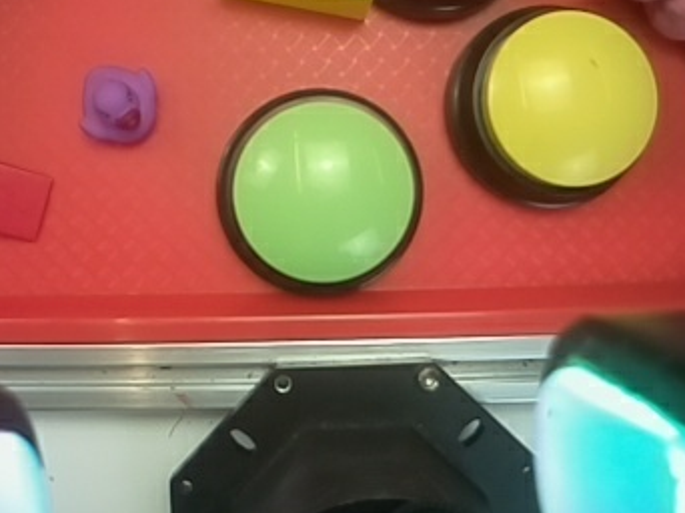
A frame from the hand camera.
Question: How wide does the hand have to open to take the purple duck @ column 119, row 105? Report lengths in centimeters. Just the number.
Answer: 3.1

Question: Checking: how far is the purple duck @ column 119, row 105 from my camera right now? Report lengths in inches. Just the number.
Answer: 10.4

